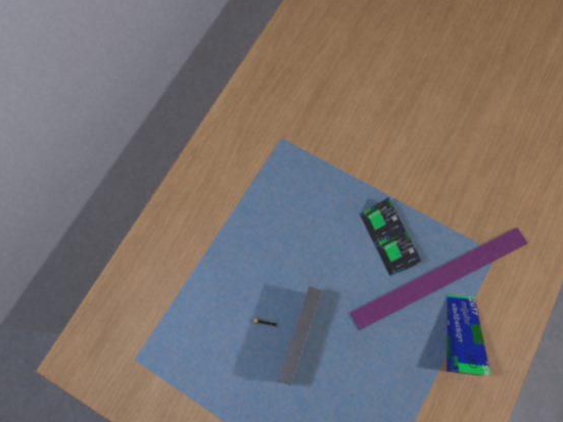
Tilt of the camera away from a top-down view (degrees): 18
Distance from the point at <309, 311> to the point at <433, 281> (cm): 21.0
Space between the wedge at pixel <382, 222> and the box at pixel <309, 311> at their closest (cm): 11.3
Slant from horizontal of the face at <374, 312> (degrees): 0
